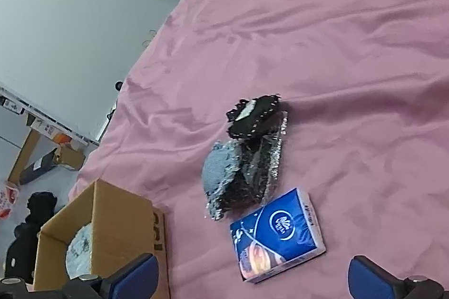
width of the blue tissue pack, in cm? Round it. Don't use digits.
seven centimetres
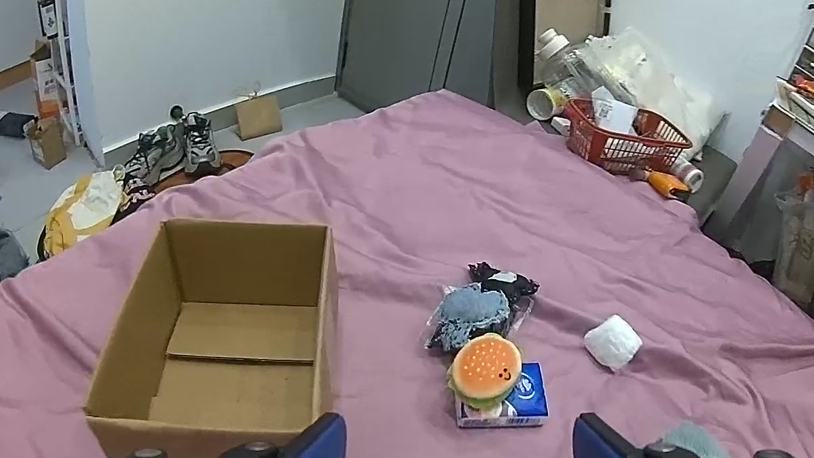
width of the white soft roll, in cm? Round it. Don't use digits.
five centimetres
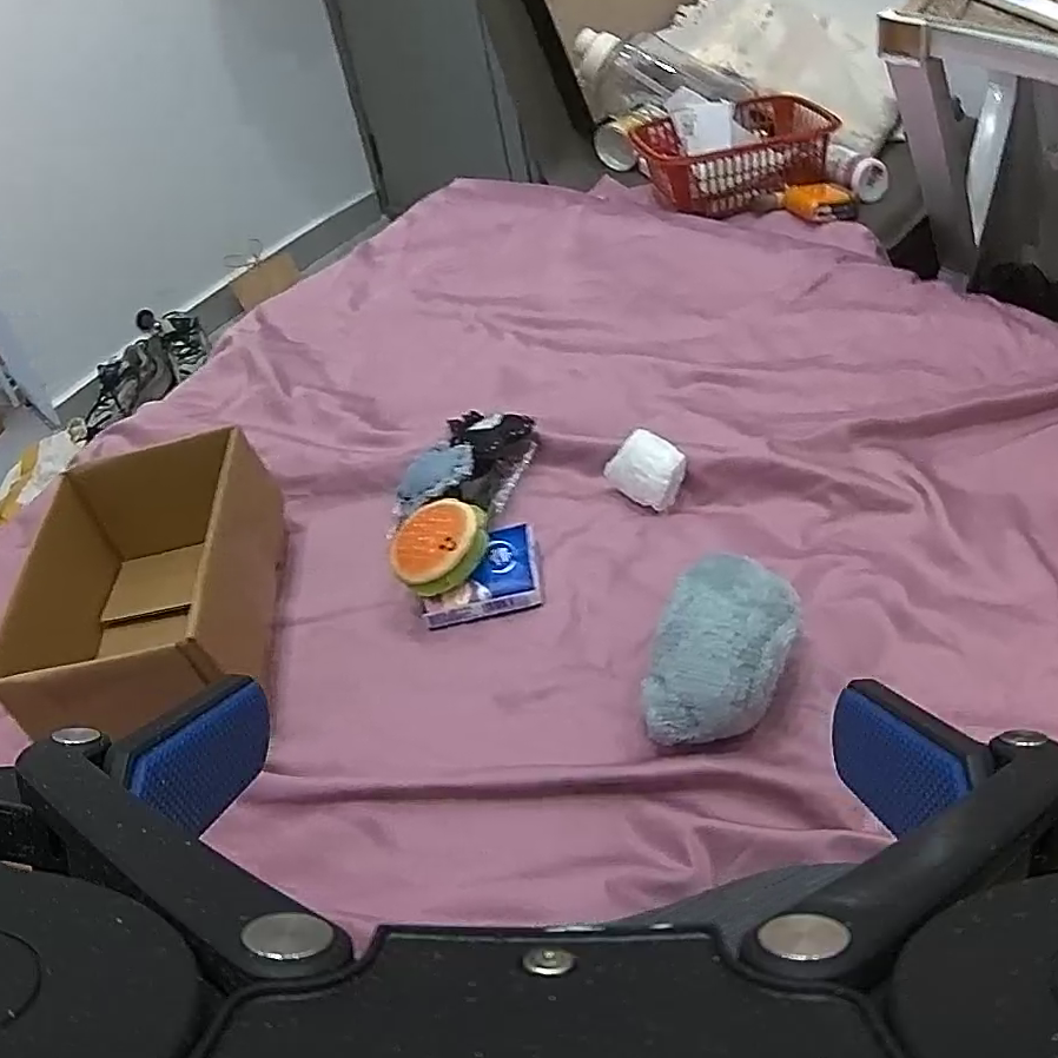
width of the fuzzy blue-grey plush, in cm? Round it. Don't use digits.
seven centimetres
